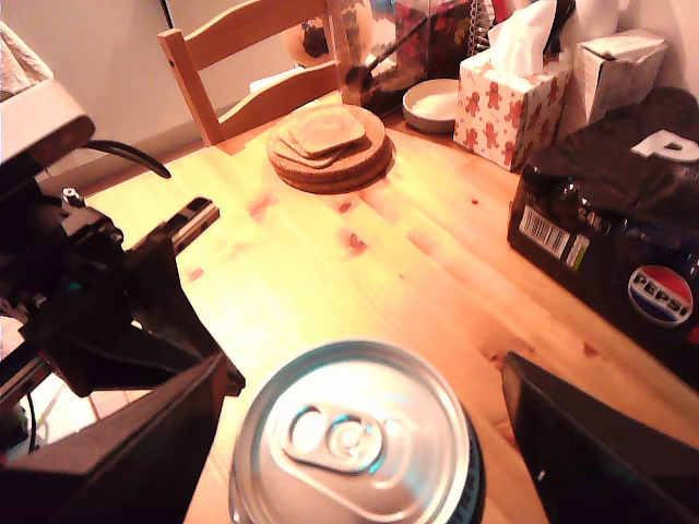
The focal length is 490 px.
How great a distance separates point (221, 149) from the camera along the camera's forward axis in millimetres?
807

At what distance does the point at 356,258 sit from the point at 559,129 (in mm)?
357

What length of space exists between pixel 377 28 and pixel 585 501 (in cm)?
84.6

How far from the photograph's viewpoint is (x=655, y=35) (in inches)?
24.58

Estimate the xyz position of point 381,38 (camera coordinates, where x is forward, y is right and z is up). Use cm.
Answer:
(82.0, 4.1, 37.4)

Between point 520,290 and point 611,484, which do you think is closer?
point 611,484

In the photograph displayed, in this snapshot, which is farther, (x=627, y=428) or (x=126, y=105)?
(x=126, y=105)

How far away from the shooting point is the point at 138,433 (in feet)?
0.29

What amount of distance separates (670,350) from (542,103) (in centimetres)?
34.9

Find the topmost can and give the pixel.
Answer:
[355, 438]

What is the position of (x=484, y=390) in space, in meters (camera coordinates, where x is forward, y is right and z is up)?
(0.483, 0.124, -0.122)

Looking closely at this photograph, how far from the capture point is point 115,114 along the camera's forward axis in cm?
182.8

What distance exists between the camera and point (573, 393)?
0.11 meters

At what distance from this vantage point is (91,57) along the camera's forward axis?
1678 millimetres

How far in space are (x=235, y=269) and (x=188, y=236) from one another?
346mm

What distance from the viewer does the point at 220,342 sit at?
0.55m

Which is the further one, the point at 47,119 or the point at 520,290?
the point at 520,290

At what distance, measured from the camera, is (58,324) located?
0.695 feet
